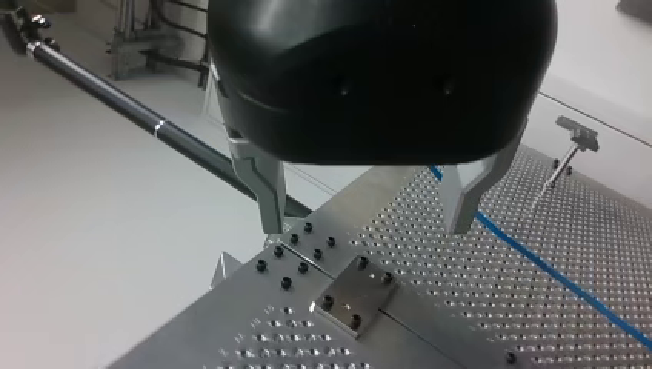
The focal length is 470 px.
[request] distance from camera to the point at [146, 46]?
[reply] roughly 215.5 centimeters
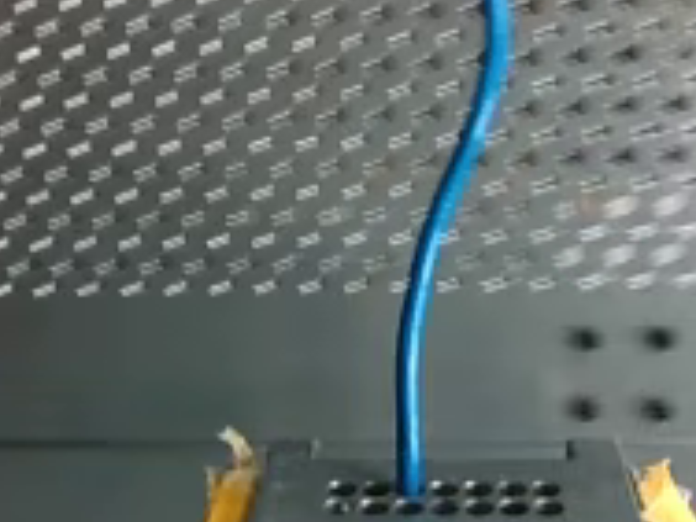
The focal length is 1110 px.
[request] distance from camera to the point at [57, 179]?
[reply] roughly 50.1 centimeters
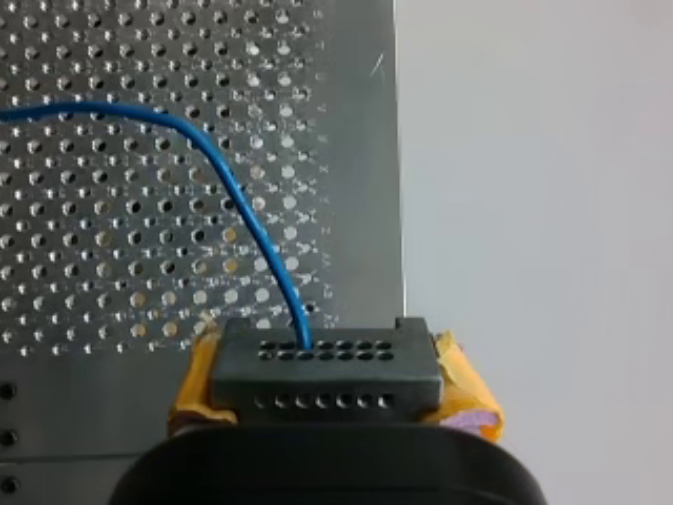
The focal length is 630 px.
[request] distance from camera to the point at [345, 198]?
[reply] roughly 41.2 centimeters
